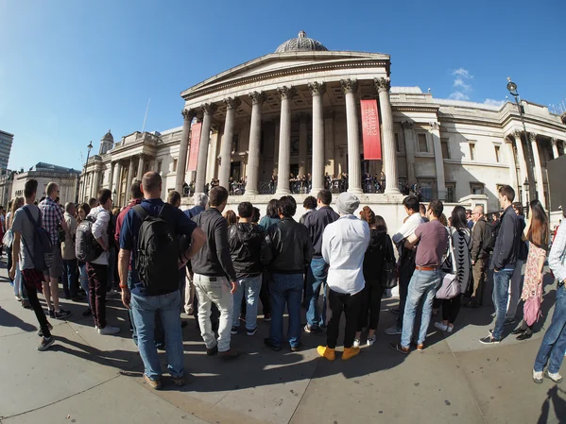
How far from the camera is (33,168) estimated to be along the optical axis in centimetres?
7732

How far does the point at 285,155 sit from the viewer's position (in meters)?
18.4

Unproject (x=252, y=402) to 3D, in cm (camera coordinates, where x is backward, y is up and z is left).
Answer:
(-244, -186, 30)

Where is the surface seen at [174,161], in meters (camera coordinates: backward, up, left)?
(-34.03, 6.96, 14.81)

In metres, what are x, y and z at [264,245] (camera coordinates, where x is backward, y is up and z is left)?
(-3.66, -0.48, 0.28)

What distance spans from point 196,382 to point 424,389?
2.44m

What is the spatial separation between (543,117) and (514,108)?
4.81m

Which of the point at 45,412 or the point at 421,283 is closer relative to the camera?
the point at 45,412

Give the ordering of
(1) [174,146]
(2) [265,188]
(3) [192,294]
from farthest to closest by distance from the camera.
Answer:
(1) [174,146] > (2) [265,188] > (3) [192,294]

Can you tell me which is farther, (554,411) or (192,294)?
(192,294)

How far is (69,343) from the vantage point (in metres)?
3.49

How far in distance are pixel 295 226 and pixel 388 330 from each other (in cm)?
238

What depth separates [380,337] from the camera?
3971 mm

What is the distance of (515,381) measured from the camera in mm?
2727

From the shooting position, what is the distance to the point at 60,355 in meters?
3.17

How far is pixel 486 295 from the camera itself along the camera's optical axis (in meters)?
6.22

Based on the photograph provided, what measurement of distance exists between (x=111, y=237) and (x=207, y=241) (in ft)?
7.14

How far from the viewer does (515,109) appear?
25661 mm

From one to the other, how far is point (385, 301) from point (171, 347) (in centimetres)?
477

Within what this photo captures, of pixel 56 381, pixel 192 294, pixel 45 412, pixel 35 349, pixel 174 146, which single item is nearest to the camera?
pixel 45 412

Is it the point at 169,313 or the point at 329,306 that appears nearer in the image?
the point at 169,313

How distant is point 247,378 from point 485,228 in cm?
573

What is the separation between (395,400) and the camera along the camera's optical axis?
2.46 m
